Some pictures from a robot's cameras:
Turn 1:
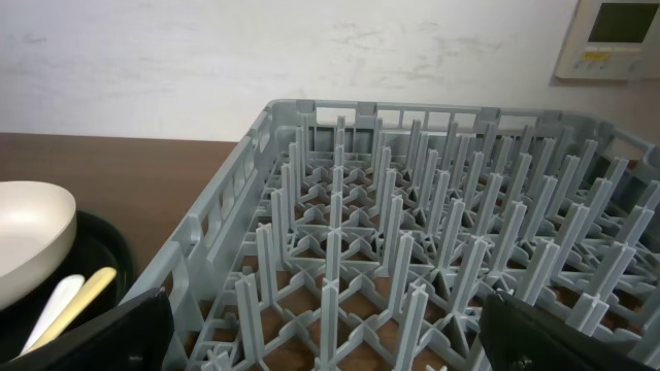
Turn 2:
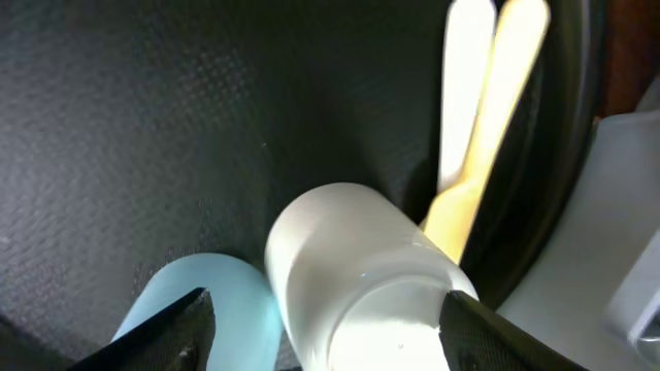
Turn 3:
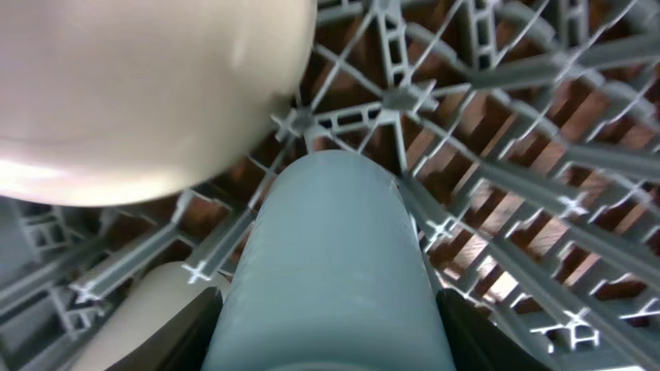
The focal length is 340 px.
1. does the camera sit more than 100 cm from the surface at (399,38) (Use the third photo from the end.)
No
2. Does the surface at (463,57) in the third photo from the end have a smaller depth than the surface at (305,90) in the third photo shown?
No
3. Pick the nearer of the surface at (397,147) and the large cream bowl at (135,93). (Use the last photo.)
The large cream bowl at (135,93)
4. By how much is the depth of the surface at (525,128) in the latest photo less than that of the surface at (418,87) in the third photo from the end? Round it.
37 cm
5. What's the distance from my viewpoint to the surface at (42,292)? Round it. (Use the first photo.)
Approximately 29 cm
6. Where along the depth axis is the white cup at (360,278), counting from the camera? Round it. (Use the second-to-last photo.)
Approximately 9 cm
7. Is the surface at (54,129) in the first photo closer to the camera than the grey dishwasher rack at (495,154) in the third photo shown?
No
